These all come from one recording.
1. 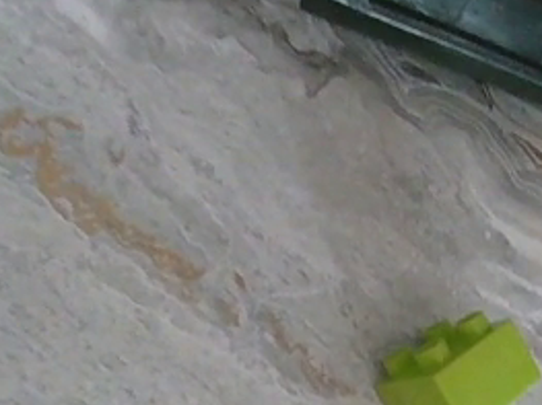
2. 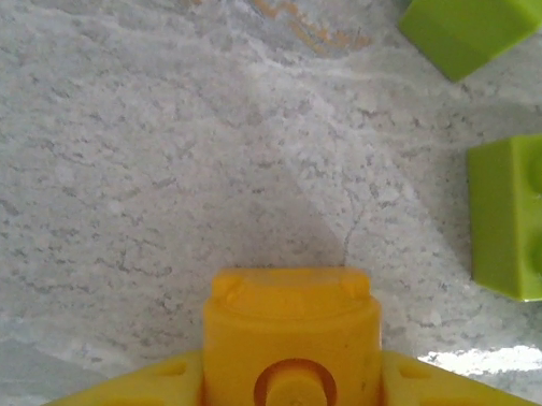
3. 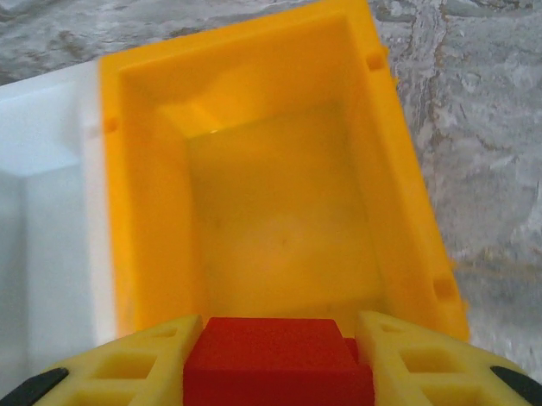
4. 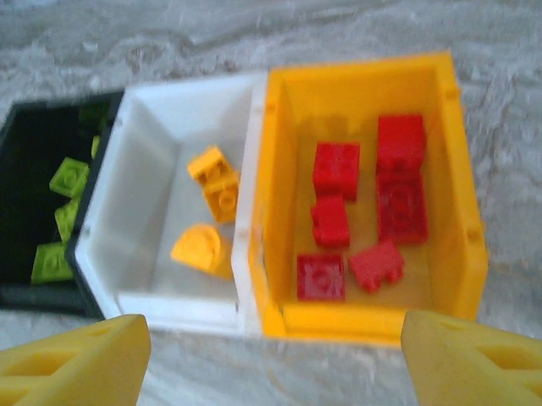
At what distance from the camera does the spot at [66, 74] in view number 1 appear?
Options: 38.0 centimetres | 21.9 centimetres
21.9 centimetres
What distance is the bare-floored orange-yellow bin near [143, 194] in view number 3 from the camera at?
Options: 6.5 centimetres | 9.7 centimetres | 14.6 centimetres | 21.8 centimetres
14.6 centimetres
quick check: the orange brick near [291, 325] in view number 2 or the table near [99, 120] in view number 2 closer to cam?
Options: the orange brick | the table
the orange brick
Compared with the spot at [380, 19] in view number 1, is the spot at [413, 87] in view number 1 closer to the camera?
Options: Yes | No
No
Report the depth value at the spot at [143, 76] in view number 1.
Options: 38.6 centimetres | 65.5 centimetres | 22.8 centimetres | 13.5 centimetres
22.8 centimetres
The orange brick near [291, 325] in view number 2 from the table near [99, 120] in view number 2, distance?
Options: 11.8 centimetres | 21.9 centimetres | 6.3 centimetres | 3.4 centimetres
6.3 centimetres
